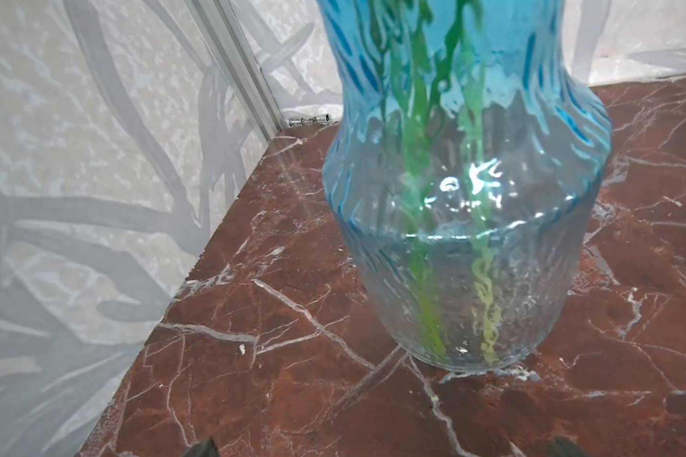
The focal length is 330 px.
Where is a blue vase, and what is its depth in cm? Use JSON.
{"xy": [462, 234], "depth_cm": 11.1}
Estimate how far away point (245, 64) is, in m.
0.40
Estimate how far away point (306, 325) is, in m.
0.24
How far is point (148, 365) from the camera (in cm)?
25.6
